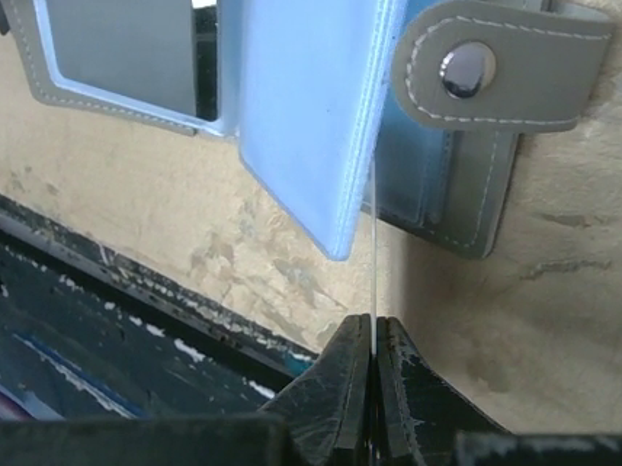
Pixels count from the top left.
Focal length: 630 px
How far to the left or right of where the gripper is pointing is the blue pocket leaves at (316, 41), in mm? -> 13 mm left, approximately.
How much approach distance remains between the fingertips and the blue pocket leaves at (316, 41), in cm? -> About 4.1 cm.
